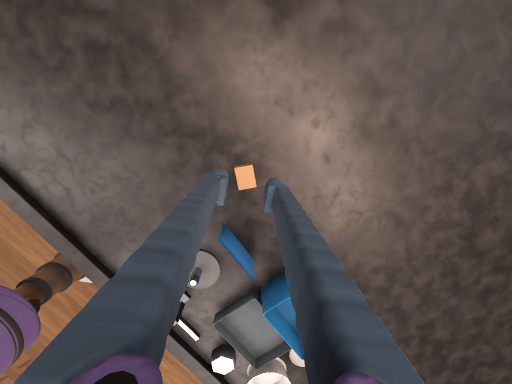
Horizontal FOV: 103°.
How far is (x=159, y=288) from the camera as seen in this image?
7.1 centimetres

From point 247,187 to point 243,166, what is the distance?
4.6 centimetres

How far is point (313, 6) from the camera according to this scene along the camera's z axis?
1.293 ft

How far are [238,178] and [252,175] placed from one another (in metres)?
0.031

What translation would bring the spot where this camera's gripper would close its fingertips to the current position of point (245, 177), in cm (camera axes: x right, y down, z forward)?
(-0.7, -2.8, 12.9)

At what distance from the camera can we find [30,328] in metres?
0.653

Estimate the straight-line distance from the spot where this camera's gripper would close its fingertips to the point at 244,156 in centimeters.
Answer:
17.4

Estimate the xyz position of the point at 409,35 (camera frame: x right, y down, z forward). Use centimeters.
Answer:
(31.4, -32.0, 41.3)

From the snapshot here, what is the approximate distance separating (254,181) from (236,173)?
0.042 m

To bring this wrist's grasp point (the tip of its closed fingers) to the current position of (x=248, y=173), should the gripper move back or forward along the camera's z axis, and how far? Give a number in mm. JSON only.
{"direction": "forward", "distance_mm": 127}

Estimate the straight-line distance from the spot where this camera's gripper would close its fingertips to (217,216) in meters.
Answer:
0.212

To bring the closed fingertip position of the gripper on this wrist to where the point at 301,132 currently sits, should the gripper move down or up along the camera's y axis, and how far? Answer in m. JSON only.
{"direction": "up", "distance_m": 0.130}

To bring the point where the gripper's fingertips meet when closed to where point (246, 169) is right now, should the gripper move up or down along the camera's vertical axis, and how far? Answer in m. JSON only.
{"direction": "up", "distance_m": 0.045}

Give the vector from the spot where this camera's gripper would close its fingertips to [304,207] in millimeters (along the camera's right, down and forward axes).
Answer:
(133, 41, 191)

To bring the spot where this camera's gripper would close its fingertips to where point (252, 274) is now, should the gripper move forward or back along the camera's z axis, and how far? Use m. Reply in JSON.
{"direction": "forward", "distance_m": 0.144}

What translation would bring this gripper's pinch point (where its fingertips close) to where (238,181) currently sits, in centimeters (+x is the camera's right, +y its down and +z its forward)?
(-2.3, -2.0, 13.0)

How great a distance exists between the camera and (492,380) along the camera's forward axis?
0.671 meters

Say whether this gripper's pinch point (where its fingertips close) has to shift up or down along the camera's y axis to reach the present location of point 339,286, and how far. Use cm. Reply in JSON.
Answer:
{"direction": "down", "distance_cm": 4.4}

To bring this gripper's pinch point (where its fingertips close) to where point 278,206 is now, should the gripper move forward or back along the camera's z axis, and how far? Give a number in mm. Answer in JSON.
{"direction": "back", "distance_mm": 81}

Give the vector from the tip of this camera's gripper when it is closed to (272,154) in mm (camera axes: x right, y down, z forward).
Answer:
(52, -83, 157)
